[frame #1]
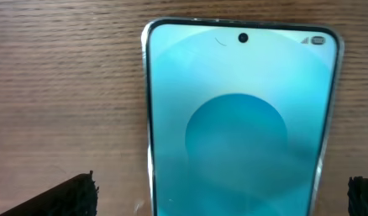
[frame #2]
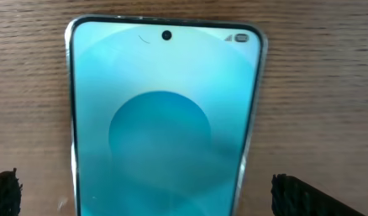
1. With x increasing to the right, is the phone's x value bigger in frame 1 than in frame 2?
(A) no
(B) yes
(B) yes
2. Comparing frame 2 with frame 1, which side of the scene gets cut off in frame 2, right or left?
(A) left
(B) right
(A) left
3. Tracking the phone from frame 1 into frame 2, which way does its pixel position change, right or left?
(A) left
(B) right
(A) left
